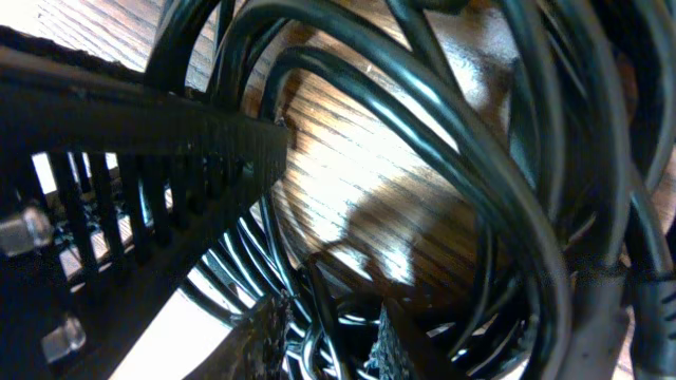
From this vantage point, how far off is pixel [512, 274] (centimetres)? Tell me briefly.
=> Seen from the camera, pixel [512, 274] lies at a depth of 7.9 cm.
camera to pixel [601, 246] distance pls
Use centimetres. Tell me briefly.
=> Seen from the camera, pixel [601, 246] lies at a depth of 6.2 cm.
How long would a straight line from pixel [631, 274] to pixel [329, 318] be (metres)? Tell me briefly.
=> Taking depth into account, pixel [631, 274] and pixel [329, 318] are 0.073 m apart.
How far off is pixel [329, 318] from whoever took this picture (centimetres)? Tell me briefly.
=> Seen from the camera, pixel [329, 318] lies at a depth of 10.3 cm.
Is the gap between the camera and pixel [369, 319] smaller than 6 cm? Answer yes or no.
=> no
